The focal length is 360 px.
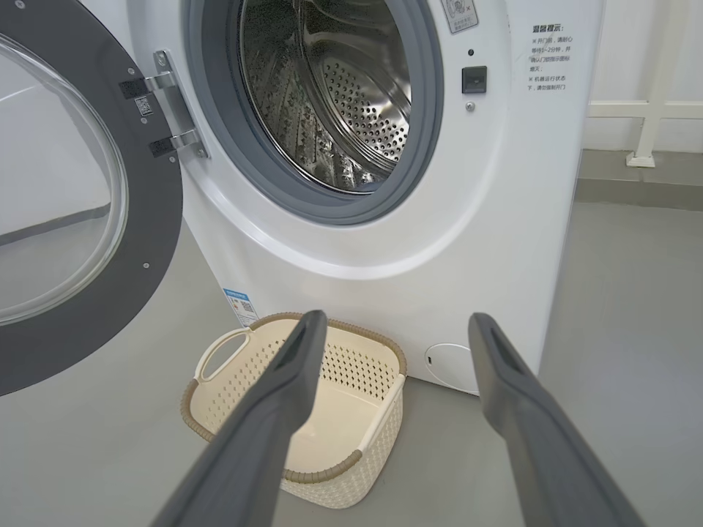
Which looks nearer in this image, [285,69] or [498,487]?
[498,487]

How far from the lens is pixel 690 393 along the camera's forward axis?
459mm

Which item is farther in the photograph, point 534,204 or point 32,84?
point 32,84

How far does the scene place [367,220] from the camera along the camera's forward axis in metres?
0.458

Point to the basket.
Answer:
(356, 432)

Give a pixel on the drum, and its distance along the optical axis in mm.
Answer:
(356,110), 682 mm

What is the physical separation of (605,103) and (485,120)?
78.0cm

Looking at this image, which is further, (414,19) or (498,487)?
(498,487)

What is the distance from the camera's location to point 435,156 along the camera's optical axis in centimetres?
35.7

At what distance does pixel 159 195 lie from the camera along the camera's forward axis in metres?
0.496

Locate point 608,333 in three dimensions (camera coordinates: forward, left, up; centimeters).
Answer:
(58.0, -44.5, -12.2)

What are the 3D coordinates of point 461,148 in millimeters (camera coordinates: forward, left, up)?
(337, -106, 111)

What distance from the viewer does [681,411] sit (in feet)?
1.450

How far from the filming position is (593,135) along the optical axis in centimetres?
90.6

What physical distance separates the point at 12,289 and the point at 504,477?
617mm

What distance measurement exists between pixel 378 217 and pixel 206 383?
336mm

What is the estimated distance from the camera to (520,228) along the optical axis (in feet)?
1.089

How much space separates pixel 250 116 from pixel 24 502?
2.189 feet

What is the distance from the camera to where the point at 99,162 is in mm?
439
